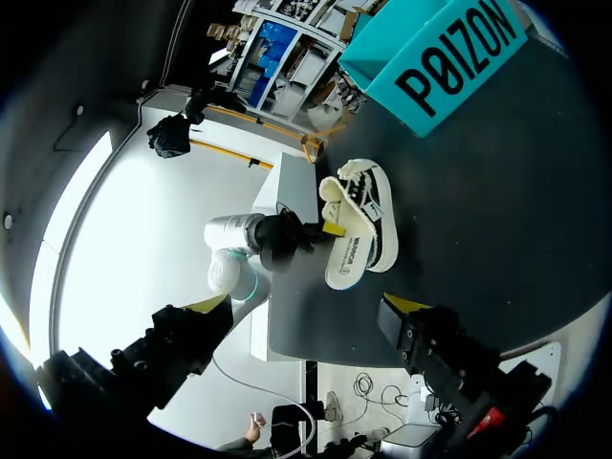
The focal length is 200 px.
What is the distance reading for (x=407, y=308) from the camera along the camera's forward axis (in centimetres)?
8.0

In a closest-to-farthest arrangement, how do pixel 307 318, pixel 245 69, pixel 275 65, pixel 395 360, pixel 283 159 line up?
pixel 395 360 < pixel 307 318 < pixel 283 159 < pixel 275 65 < pixel 245 69

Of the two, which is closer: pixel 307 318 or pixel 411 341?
pixel 411 341

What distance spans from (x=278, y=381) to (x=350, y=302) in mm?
1579

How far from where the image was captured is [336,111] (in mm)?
2152

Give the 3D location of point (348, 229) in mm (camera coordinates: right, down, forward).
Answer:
(73, 2, 353)

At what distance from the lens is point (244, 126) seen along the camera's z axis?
2.03 m

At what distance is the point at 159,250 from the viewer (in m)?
1.34

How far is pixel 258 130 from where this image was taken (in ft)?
6.92

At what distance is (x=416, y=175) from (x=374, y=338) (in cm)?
30.6

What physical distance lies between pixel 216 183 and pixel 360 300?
1.90 m

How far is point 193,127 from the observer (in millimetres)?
1782

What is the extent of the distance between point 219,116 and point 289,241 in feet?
7.26

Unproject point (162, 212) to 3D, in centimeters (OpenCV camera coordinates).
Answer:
(-130.8, -13.7, 147.0)

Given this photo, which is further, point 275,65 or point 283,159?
point 275,65

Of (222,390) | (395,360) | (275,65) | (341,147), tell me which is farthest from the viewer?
(275,65)

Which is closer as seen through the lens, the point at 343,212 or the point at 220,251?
the point at 343,212

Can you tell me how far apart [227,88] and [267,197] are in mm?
2255

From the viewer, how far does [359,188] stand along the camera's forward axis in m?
0.35

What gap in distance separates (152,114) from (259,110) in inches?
55.02

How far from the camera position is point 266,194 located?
0.87 meters

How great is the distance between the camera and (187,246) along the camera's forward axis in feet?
4.90

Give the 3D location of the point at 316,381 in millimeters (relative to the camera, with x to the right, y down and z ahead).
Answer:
(81, 1437, 1491)
